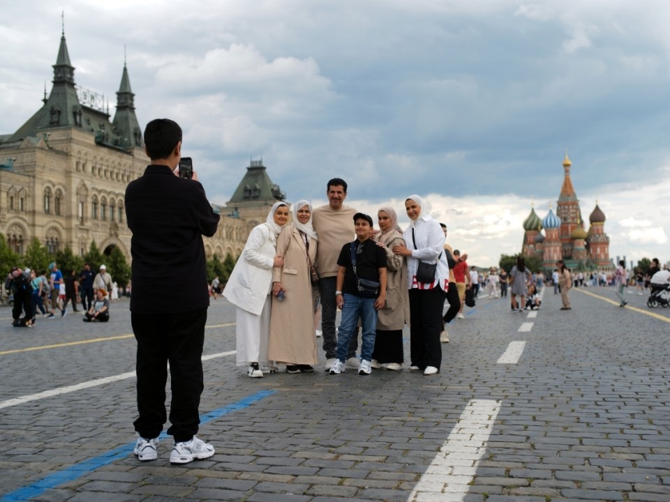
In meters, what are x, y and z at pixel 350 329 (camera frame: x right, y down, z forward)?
(0.17, 0.87, 8.26)

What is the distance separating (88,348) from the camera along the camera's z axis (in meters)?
11.9

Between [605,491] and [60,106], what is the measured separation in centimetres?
7966

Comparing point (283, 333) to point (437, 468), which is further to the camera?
point (283, 333)

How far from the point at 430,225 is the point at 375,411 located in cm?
298

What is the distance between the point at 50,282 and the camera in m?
28.6

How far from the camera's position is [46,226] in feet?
223

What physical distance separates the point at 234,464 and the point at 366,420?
1474mm

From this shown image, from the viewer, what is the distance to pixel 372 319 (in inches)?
324

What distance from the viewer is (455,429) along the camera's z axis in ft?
17.0

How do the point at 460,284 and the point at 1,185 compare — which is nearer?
the point at 460,284

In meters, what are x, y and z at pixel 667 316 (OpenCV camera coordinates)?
(8.24, 1.63, 18.52)

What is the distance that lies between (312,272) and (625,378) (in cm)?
356

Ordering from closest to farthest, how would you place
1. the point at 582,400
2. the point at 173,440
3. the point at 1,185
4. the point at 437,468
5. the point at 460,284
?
1. the point at 437,468
2. the point at 173,440
3. the point at 582,400
4. the point at 460,284
5. the point at 1,185

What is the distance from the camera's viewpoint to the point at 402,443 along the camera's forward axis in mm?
4789

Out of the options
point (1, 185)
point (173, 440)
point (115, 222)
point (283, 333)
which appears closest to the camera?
point (173, 440)

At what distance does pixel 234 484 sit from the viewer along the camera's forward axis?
390cm

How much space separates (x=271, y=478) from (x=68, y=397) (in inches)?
137

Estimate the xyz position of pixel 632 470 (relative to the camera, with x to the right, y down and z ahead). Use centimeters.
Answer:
(163, 120, 409)

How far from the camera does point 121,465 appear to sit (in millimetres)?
4316

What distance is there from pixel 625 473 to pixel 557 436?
893 millimetres

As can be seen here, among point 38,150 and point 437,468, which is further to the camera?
point 38,150

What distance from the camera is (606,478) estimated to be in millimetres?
3936
